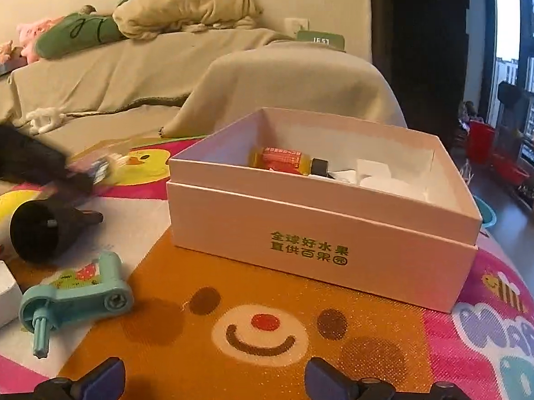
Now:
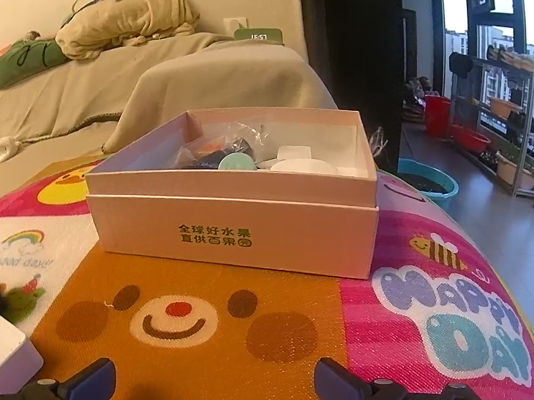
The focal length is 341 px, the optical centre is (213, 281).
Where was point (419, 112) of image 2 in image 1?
[461, 136]
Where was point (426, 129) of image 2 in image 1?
[467, 155]
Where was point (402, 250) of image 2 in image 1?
[476, 286]
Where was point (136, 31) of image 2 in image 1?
[197, 18]
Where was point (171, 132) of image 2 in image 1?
[248, 127]
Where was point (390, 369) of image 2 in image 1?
out of view
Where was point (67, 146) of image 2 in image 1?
[115, 125]
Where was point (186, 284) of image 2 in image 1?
[271, 294]
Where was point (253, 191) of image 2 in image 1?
[362, 208]
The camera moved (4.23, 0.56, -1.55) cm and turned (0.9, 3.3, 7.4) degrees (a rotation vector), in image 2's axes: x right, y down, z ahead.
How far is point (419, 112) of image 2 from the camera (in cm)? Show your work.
In image 1: (461, 136)
Lens distortion: too large to triangulate
Depth by eye ≈ 244.9 cm
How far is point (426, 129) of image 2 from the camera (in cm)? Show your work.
In image 1: (467, 155)
Lens distortion: too large to triangulate
Depth by eye ≈ 226.2 cm
